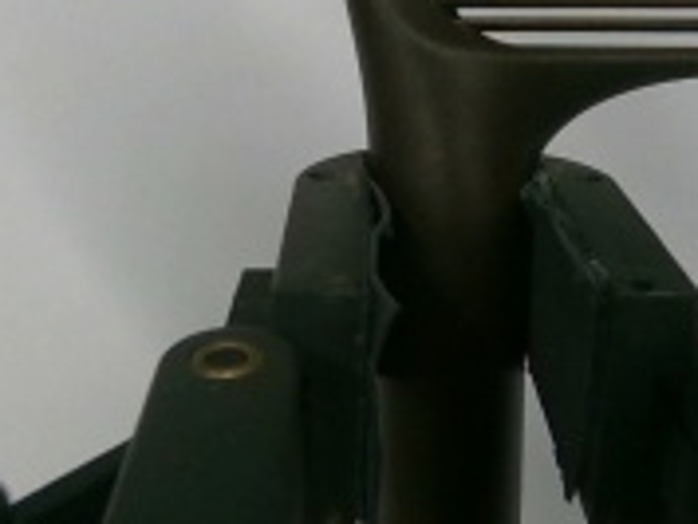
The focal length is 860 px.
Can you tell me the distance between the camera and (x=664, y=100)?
192 mm

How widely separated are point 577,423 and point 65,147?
0.145 m

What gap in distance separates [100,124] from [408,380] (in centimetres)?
12.4

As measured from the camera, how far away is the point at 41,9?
0.667ft

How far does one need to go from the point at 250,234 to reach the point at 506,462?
0.098 meters

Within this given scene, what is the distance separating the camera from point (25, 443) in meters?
0.171

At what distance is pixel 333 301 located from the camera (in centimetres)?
7.6

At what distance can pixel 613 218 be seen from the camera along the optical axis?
87mm

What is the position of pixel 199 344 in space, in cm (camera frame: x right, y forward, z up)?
(-1.3, 7.5, -0.7)

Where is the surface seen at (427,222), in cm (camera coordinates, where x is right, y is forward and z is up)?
(0.9, 9.5, 0.5)

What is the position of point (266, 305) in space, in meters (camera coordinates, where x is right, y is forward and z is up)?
(-0.008, 0.085, -0.004)

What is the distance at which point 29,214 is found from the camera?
18.7 cm

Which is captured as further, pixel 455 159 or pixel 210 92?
pixel 210 92

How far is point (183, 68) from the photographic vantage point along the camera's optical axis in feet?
0.647

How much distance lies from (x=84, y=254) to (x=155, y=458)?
0.424 ft

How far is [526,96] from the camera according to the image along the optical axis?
0.300 ft

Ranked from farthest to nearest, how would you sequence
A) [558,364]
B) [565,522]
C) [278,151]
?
[278,151] > [565,522] > [558,364]

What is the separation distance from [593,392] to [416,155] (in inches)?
1.27

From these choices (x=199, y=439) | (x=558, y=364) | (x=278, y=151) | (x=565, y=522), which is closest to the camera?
(x=199, y=439)

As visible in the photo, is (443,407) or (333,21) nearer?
(443,407)

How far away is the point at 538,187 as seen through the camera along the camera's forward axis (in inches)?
3.75

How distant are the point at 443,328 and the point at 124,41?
0.445 feet
